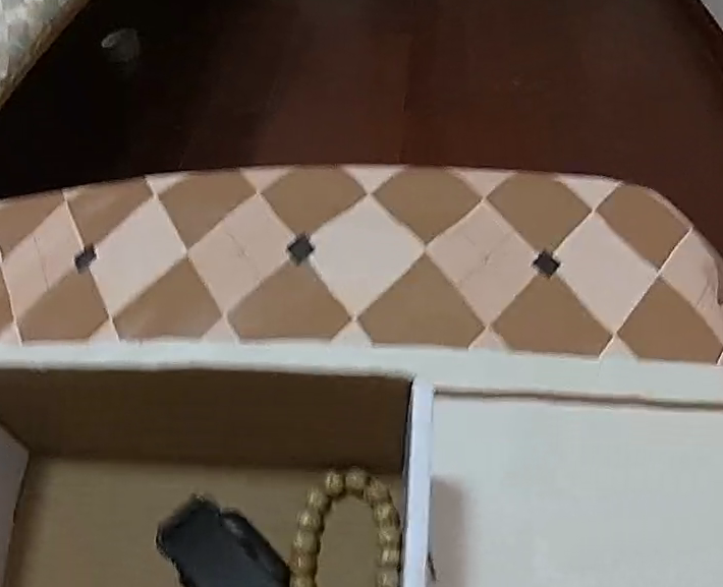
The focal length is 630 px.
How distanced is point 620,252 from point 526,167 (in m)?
0.761

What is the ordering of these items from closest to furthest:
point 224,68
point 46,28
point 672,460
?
point 672,460, point 46,28, point 224,68

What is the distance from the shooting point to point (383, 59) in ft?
4.107

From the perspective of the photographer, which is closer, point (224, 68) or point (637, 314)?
point (637, 314)

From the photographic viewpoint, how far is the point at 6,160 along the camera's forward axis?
1.138 m

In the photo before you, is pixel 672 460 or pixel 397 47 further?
pixel 397 47

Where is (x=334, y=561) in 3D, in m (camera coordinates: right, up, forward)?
(-0.011, -0.099, 0.220)

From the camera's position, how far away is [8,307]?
308 mm

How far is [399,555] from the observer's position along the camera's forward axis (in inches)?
8.41

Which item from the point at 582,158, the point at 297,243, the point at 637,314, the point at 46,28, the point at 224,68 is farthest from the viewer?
the point at 224,68

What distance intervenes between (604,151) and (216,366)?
1.039 m

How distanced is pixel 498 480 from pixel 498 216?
14.7 centimetres

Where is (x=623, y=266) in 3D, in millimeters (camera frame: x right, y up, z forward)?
(133, 19, 305)

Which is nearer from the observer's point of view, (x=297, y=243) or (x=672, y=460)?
(x=672, y=460)

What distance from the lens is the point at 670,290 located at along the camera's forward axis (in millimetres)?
296

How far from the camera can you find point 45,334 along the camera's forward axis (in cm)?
29.5

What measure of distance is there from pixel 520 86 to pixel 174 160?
66.6 cm

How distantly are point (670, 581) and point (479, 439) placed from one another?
3.89 inches

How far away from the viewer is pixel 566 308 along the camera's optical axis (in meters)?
0.289

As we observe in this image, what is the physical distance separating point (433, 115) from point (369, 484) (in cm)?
98.7

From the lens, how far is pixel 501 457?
9.61 inches

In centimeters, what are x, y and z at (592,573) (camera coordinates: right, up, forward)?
(8.9, -10.5, 21.2)

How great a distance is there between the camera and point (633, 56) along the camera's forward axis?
1299 millimetres
